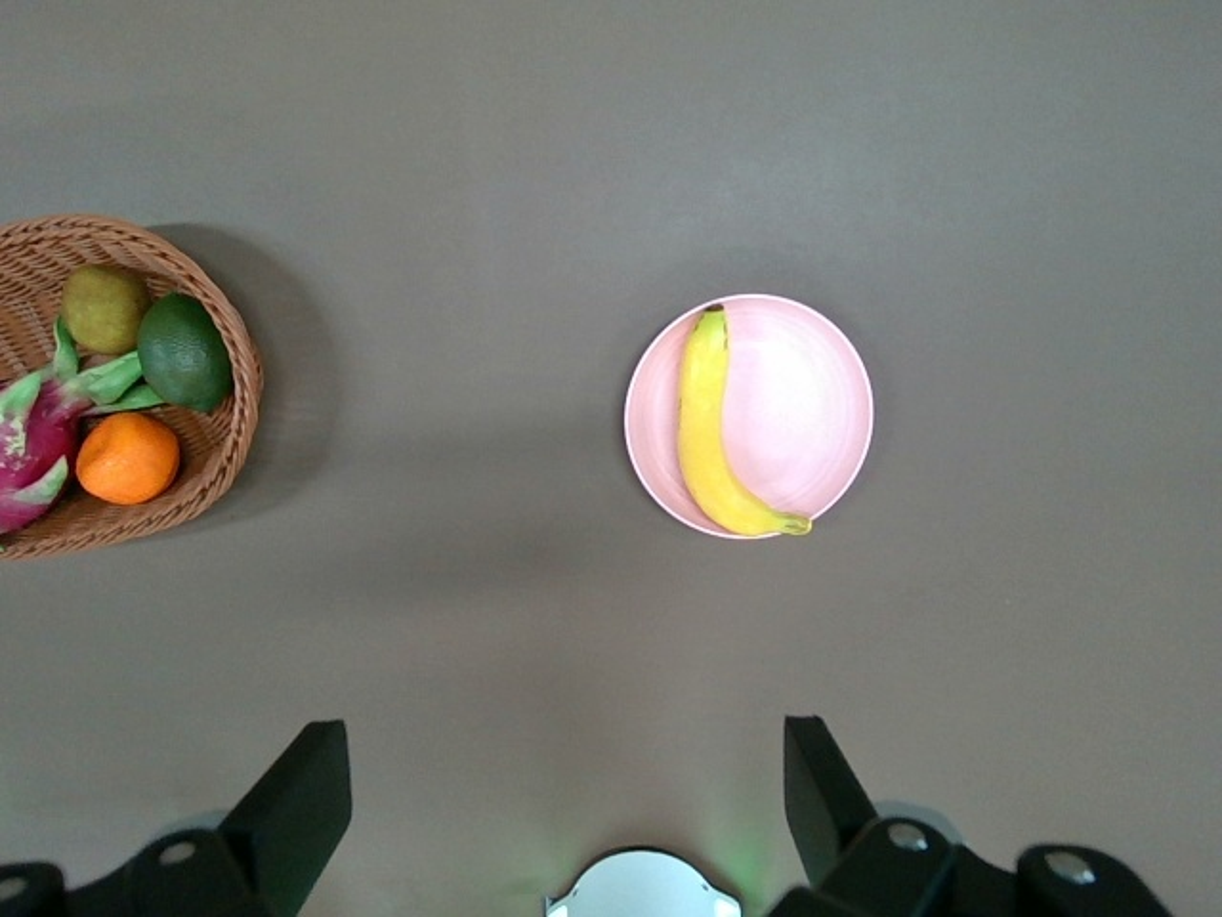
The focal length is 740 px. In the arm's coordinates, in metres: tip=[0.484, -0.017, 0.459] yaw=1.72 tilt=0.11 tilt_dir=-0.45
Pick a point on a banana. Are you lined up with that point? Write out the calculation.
Banana: at (711, 478)
Spot straight below the gripper: (629, 424)
Gap right in the image ≈ 0.065 m
Gap up in the image ≈ -0.042 m
Image right, in the arm's axes = (cos(yaw), sin(yaw)) = (cos(1.72), sin(1.72)) = (-0.149, 0.989)
Image up, in the arm's axes = (-sin(yaw), cos(yaw)) = (-0.989, -0.149)
Move = gap right · image right + gap up · image up = 0.065 · (-0.149, 0.989) + (-0.042) · (-0.989, -0.149) = (0.032, 0.071) m
New position = tip + move = (0.484, -0.017) + (0.032, 0.071) = (0.516, 0.054) m
Distance to move = √(0.032² + 0.071²) = 0.078 m
Lined up (within 0.02 m)? 0.078 ≥ 0.02, so no
